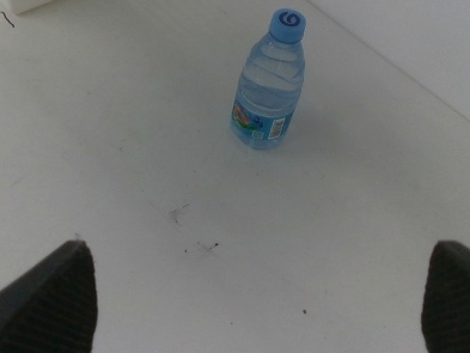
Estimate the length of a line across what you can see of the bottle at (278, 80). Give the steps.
Actual size ≈ 5.9 cm
Edge pixels: (242, 69), (300, 88)
Size in pixels = √((300 - 242)² + (88 - 69)²) = 61 px
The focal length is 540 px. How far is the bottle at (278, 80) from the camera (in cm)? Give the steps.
Depth = focal length · actual size / size in pixels = 540 · 5.9 / 61 = 52.2 cm
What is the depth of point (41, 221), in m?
0.51
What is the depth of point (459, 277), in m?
0.10
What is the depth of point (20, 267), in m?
0.48
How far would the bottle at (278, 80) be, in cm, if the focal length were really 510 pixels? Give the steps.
Depth = focal length · actual size / size in pixels = 510 · 5.9 / 61 = 49.3 cm
